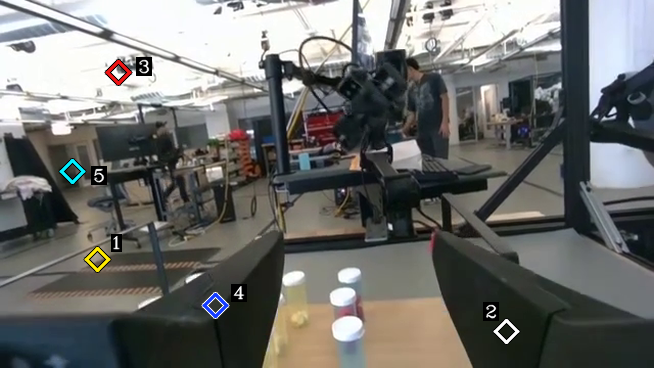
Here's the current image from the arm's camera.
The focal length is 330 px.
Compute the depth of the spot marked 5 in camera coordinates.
4.24 meters

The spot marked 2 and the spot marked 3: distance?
5.09 meters

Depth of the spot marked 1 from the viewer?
3.01 meters

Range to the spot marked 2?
0.07 meters

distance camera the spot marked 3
4.13 meters

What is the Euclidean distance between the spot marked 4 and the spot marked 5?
5.34 meters

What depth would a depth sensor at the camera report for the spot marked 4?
0.06 meters

